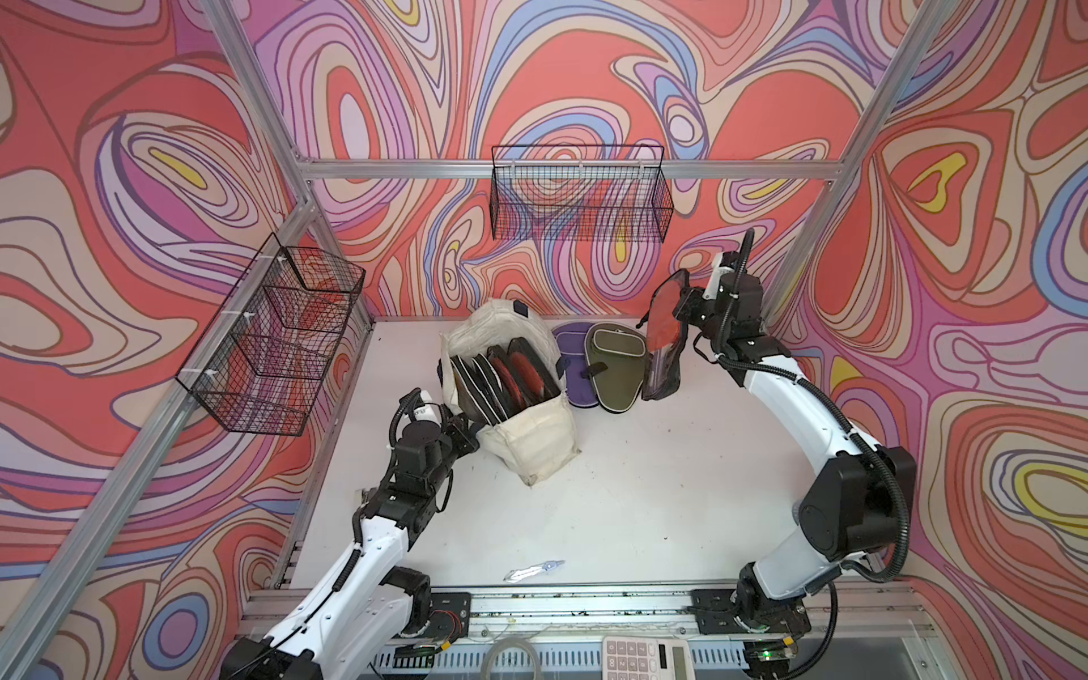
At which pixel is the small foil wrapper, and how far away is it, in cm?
(517, 574), 79.3 cm
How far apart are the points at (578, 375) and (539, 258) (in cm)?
33.2
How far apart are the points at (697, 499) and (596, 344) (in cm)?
43.9
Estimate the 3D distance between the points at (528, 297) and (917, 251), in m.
0.861
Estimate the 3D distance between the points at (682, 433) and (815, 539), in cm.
49.6
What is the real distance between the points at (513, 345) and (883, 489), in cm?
71.2
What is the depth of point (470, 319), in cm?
88.3
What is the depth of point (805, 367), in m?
1.080
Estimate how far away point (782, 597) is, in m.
0.630
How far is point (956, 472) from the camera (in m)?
0.678
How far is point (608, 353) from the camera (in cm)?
109.1
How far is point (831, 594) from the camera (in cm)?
71.2
